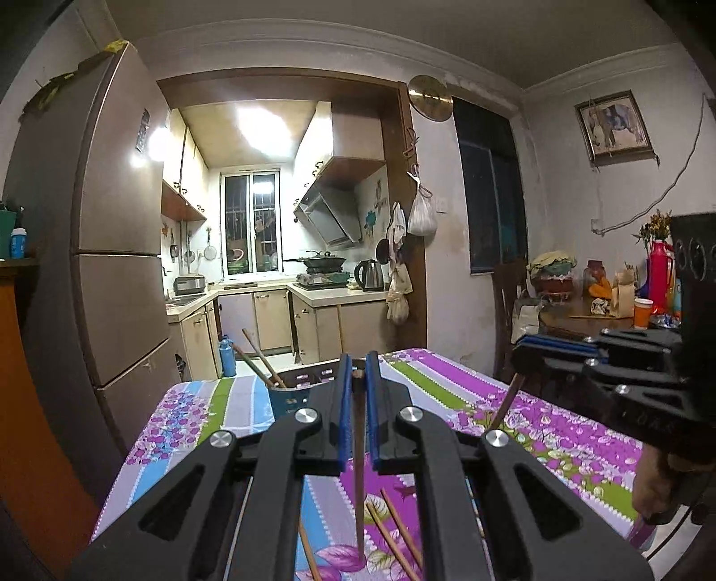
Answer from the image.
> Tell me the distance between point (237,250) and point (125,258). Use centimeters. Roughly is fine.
Approximately 275 centimeters.
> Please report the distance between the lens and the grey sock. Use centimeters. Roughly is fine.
I can't answer that: there isn't a grey sock in the photo.
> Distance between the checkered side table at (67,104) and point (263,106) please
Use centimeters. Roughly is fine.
This image doesn't seem to have a checkered side table in it.
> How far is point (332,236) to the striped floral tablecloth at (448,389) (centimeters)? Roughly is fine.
The distance is about 218 centimeters.
